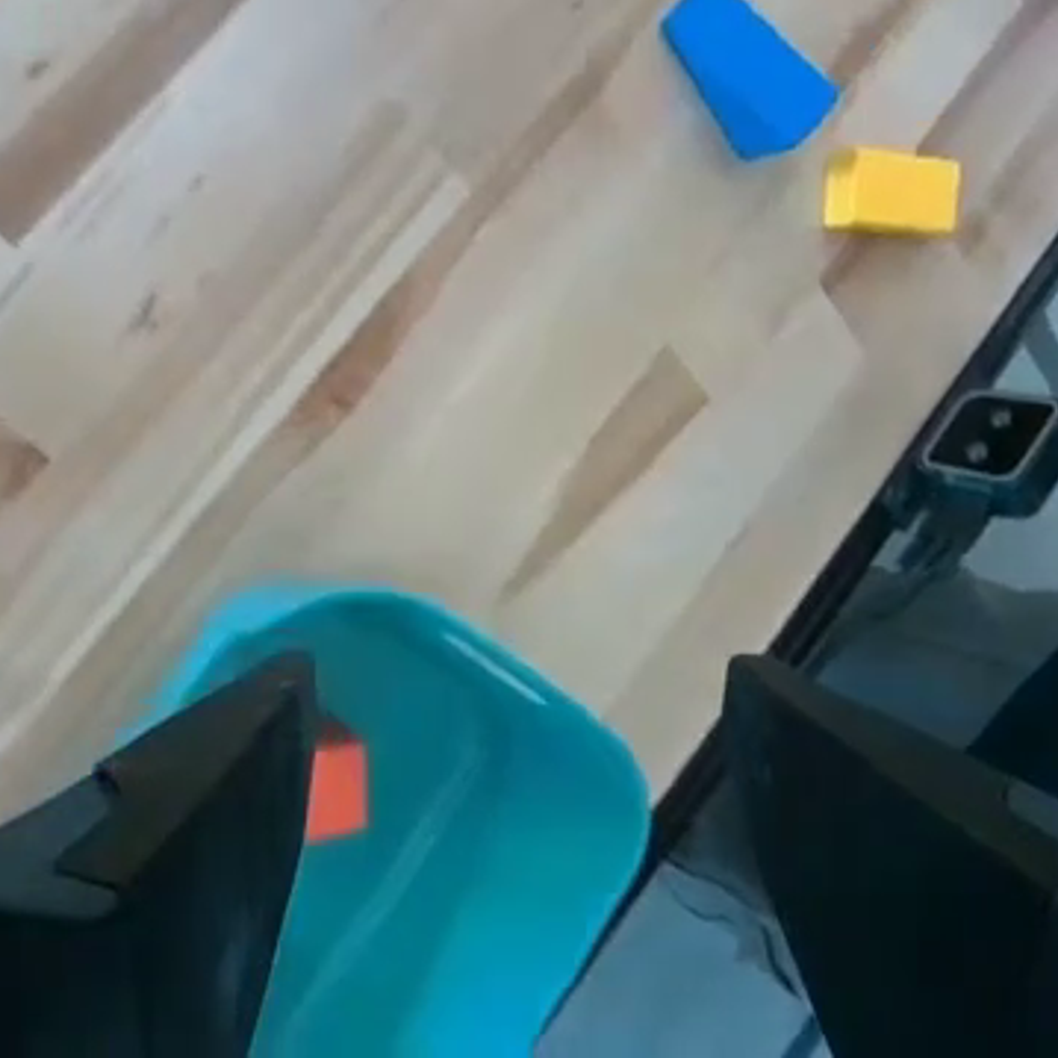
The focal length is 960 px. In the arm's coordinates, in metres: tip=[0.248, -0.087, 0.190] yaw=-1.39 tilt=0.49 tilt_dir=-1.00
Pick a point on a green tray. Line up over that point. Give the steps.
Green tray: pixel (517, 779)
Where the gripper would land: (185, 498)
Error right in the image ≈ 0.106 m
Error up in the image ≈ -0.105 m
Image right, in the arm's axes = (cos(yaw), sin(yaw)) = (cos(-1.39), sin(-1.39)) = (0.180, -0.984)
Image up, in the arm's axes = (-sin(yaw), cos(yaw)) = (0.984, 0.180)
Move = error right × image right + error up × image up = 0.106 × (0.180, -0.984) + (-0.105) × (0.984, 0.180) = (-0.084, -0.123) m
Target = tip + move = (0.248, -0.087) + (-0.084, -0.123) = (0.164, -0.210) m
Distance to move = √((-0.084)² + (-0.123)²) = 0.149 m
Lined up before the move (within 0.02 m)? 0.149 ≥ 0.02, so no
